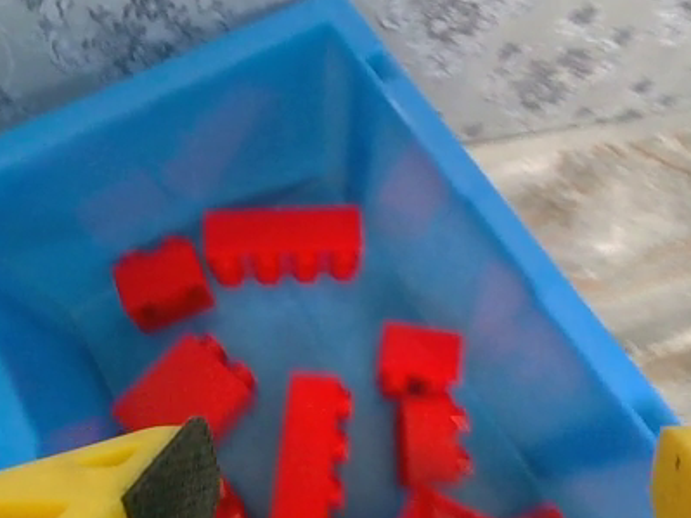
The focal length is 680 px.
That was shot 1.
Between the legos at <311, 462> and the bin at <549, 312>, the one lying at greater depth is the legos.
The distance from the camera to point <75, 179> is 22.4cm.
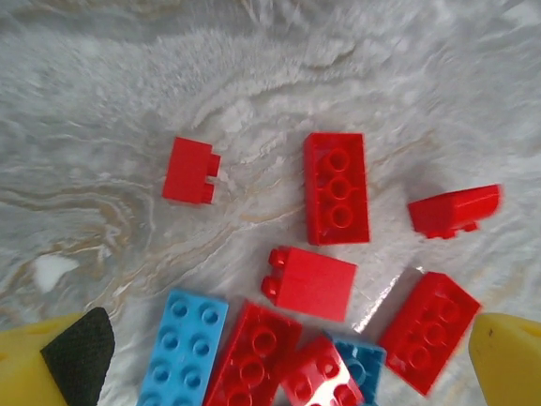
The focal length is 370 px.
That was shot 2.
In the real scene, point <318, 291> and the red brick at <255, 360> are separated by 4.9cm, point to point.
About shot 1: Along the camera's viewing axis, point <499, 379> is 25.6cm out.
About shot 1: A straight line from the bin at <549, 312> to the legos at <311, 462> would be 10.7cm long.
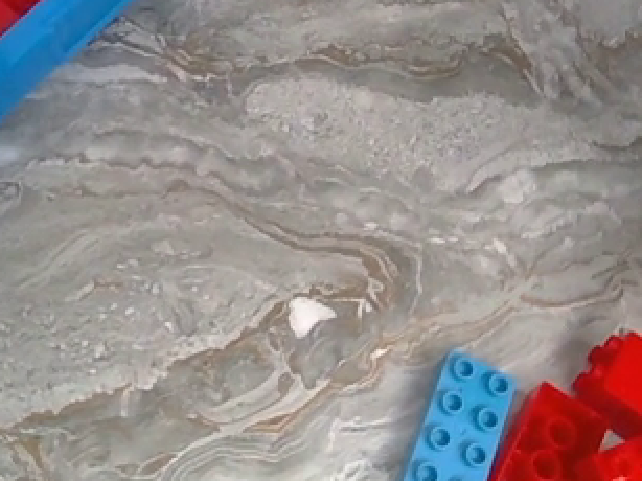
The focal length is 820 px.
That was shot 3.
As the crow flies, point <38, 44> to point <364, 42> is 18.3cm.
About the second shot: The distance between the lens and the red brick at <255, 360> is 19.3cm.
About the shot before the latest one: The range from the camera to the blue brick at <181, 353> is 18.9cm.
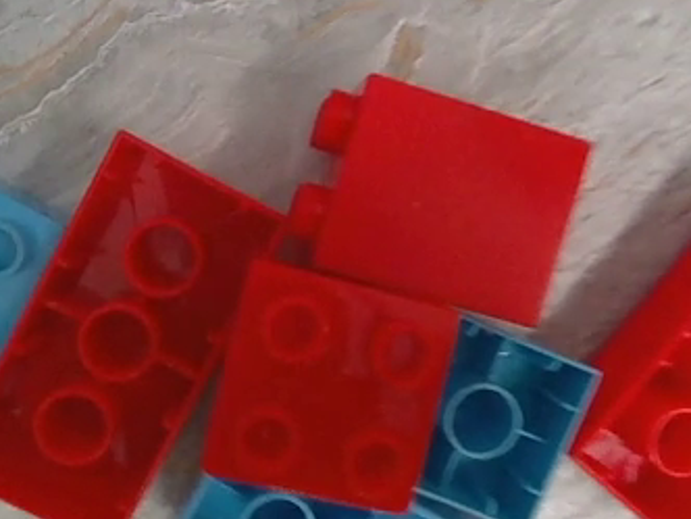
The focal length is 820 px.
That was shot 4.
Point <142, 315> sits 13.5cm from the camera.
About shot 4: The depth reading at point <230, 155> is 15.6cm.
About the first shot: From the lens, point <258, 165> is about 27.5cm away.
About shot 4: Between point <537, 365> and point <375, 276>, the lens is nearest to point <375, 276>.
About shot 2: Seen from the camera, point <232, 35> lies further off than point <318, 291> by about 3.8cm.
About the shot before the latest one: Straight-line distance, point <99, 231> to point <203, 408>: 9.9cm.
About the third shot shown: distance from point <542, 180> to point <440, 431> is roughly 15.3cm
